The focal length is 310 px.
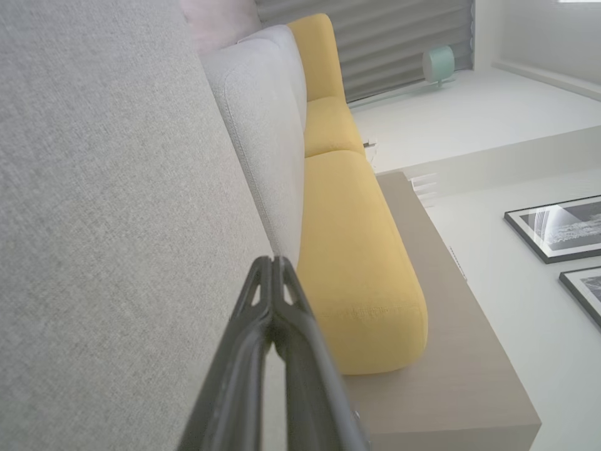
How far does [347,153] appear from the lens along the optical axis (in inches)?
65.00

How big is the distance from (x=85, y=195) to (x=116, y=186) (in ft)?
0.08

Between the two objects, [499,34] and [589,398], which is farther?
[499,34]

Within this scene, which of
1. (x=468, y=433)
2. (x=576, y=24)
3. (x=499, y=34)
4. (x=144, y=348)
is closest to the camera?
(x=144, y=348)

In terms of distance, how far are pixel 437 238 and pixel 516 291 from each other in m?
0.42

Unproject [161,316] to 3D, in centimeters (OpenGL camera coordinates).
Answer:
(-9.3, -6.1, -19.4)

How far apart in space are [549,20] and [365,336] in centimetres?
321.5

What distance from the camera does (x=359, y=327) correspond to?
817mm

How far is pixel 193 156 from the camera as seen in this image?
0.921ft

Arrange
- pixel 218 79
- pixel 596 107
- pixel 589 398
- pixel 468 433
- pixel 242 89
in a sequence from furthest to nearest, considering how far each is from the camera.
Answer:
pixel 596 107
pixel 589 398
pixel 468 433
pixel 242 89
pixel 218 79

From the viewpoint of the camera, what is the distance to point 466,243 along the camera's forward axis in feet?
5.69

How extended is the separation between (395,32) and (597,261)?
113.17 inches

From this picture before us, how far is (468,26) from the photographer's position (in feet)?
10.70

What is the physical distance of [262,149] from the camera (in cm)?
67.5

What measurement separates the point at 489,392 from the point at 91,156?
105.8cm

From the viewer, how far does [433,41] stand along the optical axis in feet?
10.98

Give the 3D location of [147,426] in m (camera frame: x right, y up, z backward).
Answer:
(-0.091, -0.121, -0.168)

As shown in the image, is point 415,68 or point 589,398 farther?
point 415,68

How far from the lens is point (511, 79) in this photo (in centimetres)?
292.7

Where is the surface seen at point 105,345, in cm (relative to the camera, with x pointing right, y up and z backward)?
(-10.4, -6.4, -15.0)

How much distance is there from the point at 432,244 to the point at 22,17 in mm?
1470

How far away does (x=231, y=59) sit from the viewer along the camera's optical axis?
74.5cm

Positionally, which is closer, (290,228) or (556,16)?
(290,228)
